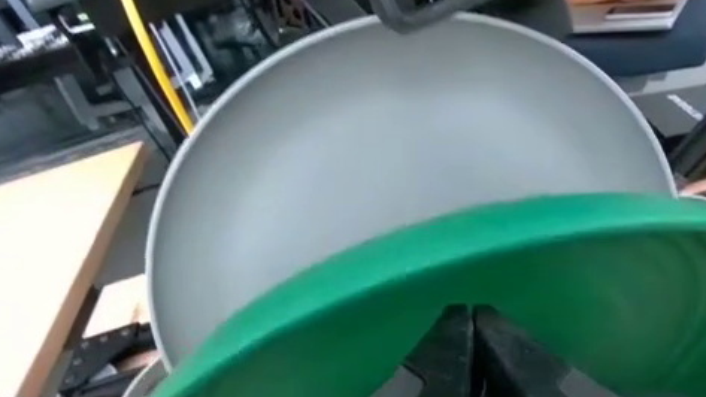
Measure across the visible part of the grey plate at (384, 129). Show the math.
Physical span ≈ 20.7 cm
Opposite edges: (150, 231), (603, 75)
Span in pixels = √((603 - 150)² + (231 - 75)²) = 479 px
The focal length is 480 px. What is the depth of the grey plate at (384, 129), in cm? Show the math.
Depth = focal length × physical span / span in pixels = 480 × 20.7 / 479 = 20.7 cm
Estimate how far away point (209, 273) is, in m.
0.224
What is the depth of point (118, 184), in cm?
76.9
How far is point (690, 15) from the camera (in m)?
1.121
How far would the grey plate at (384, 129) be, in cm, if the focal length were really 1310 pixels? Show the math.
Depth = focal length × physical span / span in pixels = 1310 × 20.7 / 479 = 56.6 cm
